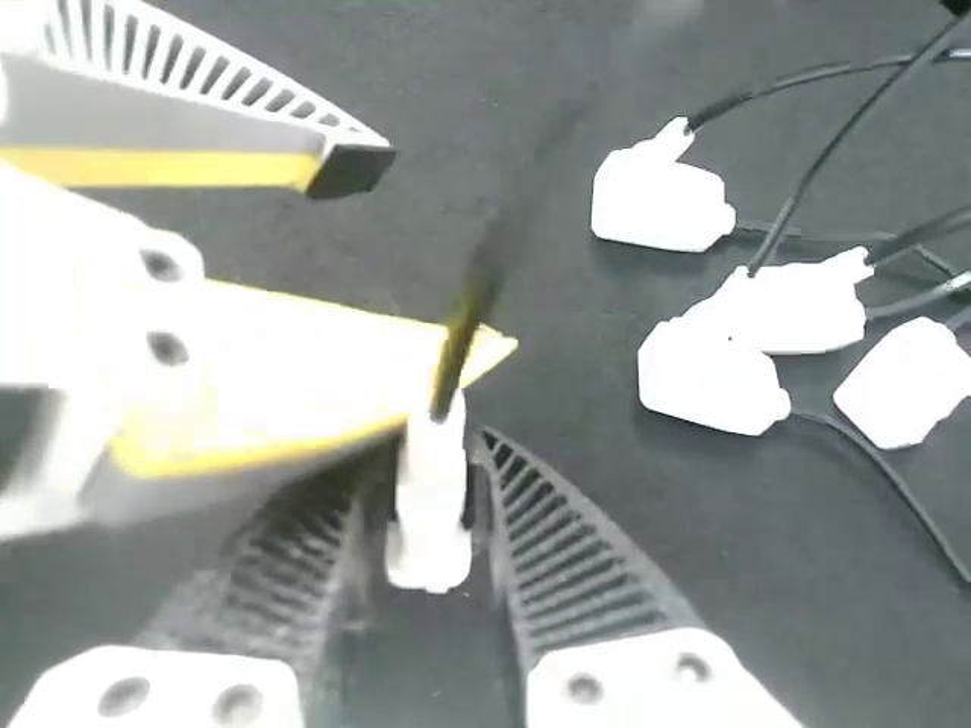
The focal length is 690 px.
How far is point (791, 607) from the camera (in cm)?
24.9
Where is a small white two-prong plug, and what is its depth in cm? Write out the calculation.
Location: (428, 522)
Opposite edges: (395, 493), (466, 490)
Size in pixels = √((466 − 395)² + (493 − 490)²) = 71 px
Actual size ≈ 1.2 cm
Depth = focal length × actual size ÷ size in pixels = 690 × 1.2 ÷ 71 = 11.7 cm
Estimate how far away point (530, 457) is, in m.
0.117
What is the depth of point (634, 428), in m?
0.259
